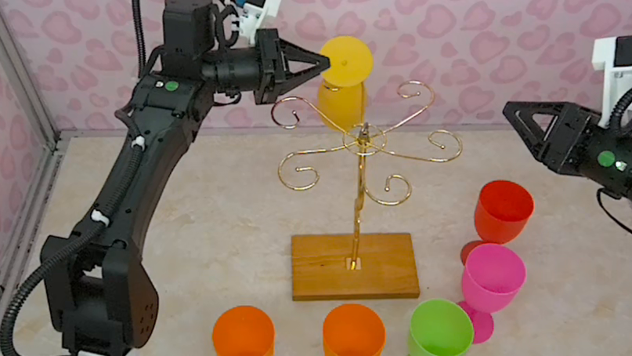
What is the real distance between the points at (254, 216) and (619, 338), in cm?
64.2
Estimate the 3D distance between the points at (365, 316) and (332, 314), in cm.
4.4
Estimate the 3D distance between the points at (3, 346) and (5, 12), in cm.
76.1
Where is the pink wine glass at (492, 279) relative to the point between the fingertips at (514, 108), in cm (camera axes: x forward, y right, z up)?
16.1, 2.7, -21.9
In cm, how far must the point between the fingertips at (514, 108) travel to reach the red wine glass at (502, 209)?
29.5
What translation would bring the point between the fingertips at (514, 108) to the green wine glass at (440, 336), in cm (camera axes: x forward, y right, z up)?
16.3, -4.4, -30.0
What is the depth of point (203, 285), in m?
1.007
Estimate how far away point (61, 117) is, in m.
1.243
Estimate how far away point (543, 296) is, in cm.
98.8
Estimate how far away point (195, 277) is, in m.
1.017
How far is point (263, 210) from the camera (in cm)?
109.8
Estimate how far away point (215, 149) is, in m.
1.208
